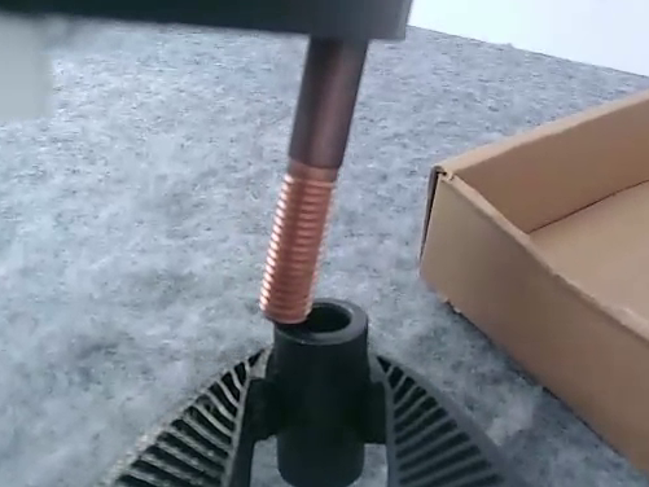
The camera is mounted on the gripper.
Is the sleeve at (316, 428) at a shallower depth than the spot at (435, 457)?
no
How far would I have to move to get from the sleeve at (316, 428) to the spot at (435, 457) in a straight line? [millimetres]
roughly 27 mm
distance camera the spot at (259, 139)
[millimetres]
roughly 278 mm
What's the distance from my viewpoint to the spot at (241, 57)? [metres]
roughly 0.37 m
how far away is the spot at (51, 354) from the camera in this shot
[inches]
roughly 7 in
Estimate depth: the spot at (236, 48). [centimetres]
roughly 38 cm
